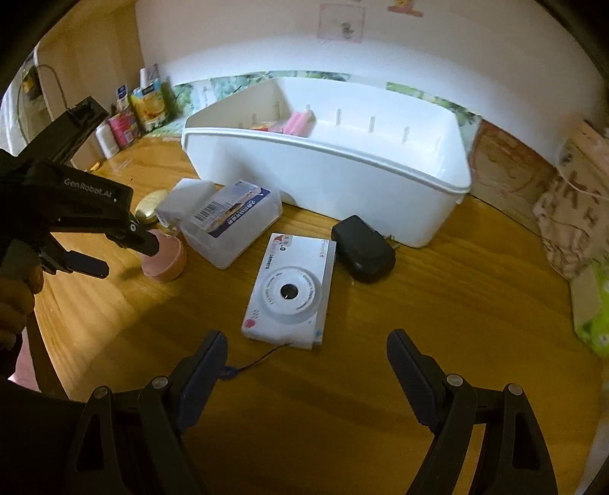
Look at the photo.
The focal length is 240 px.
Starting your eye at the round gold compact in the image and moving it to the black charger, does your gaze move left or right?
right
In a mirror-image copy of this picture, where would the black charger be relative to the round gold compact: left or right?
left
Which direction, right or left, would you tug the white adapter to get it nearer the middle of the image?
right
